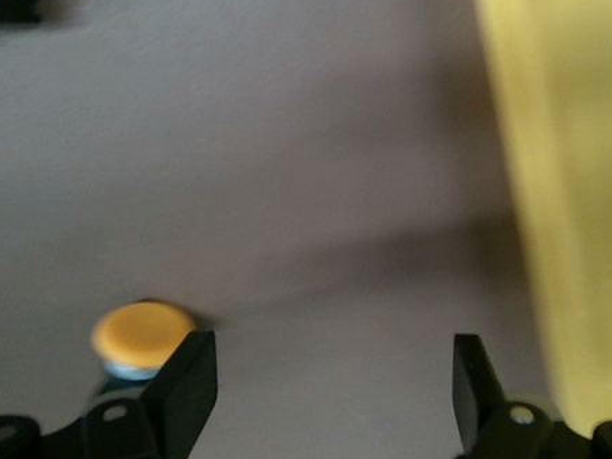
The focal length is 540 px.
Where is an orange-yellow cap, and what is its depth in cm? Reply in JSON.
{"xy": [138, 334], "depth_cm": 22.8}
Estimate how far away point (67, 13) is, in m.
0.216
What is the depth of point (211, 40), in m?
0.216
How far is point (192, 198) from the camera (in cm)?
23.5
